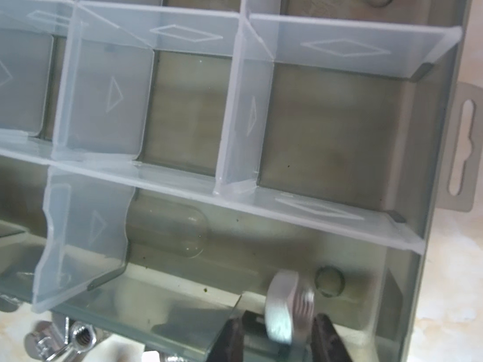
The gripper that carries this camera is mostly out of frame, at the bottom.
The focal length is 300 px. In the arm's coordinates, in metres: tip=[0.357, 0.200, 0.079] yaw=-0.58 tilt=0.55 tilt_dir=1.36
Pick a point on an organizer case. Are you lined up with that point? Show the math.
Organizer case: pixel (447, 141)
Spot straight below the gripper: (308, 276)
Error right in the image: about 0.056 m
Error up in the image: about 0.061 m
Image right, in the arm's axes = (cos(yaw), sin(yaw)) = (cos(-0.58), sin(-0.58)) = (0.836, -0.548)
Image up, in the arm's axes = (-sin(yaw), cos(yaw)) = (0.548, 0.836)
Move = error right * image right + error up * image up = 0.056 * (0.836, -0.548) + 0.061 * (0.548, 0.836) = (0.080, 0.020) m
New position = tip + move = (0.357, 0.200) + (0.080, 0.020) = (0.437, 0.220) m
Distance to move = sqrt(0.080^2 + 0.020^2) = 0.082 m
Lined up (within 0.02 m)? 0.082 >= 0.02, so no
